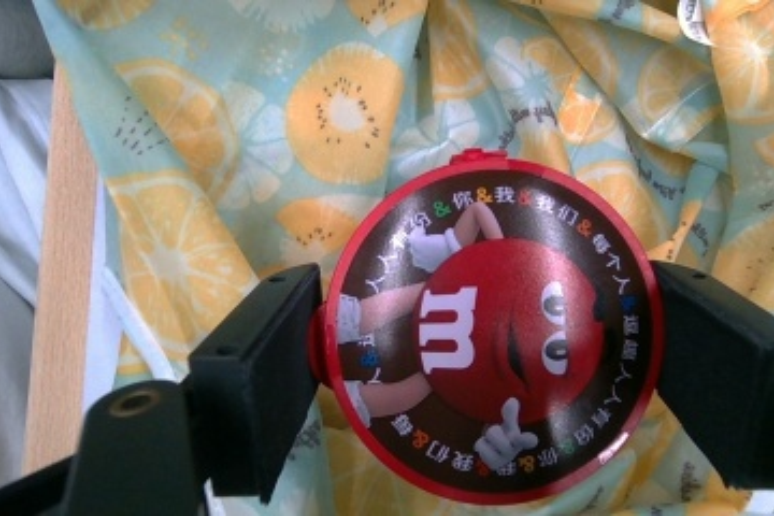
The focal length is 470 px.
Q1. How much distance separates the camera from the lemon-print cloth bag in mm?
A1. 158

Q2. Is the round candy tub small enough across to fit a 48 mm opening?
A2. No

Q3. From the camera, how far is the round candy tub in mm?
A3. 86

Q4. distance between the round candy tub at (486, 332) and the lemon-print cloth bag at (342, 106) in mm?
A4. 105

